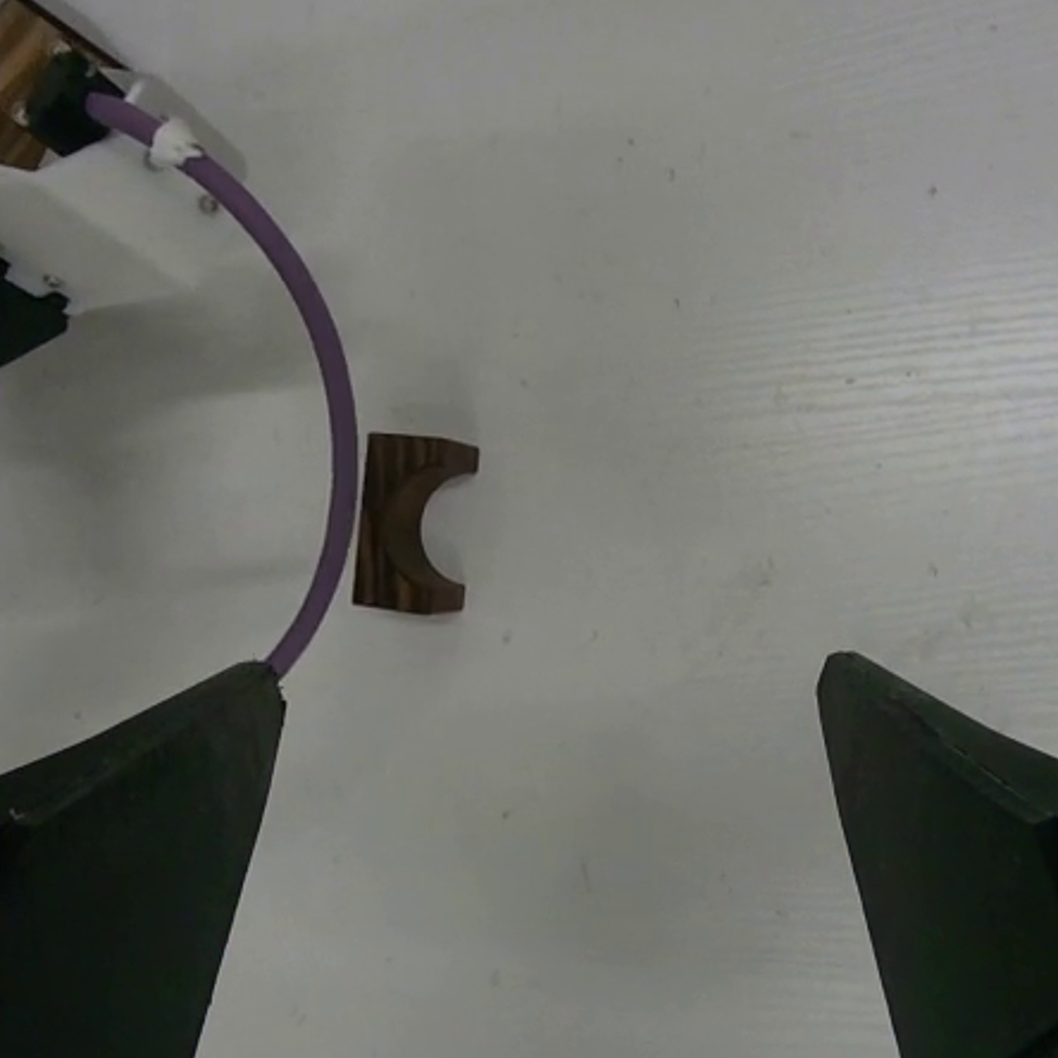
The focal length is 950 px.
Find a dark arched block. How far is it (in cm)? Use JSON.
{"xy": [408, 527], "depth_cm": 33.5}
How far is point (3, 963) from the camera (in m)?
0.078
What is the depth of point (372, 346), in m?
0.351
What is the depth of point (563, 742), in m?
0.331
